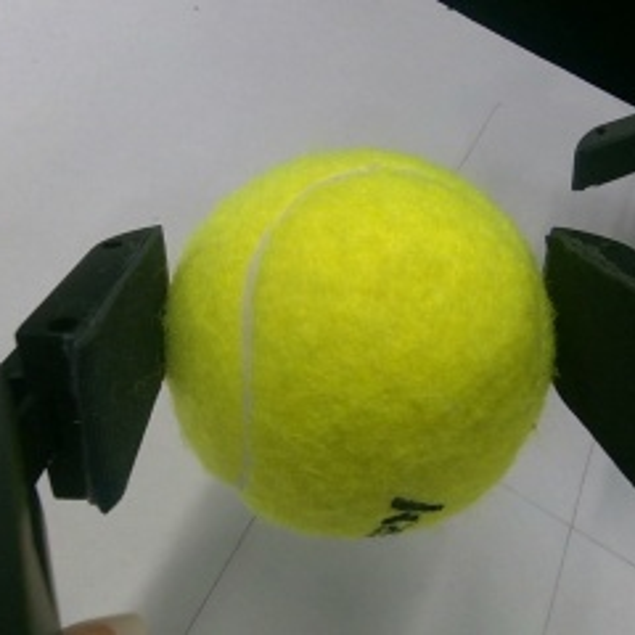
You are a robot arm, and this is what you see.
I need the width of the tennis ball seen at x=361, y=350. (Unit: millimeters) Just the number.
64
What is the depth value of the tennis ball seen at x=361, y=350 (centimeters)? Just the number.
7.9
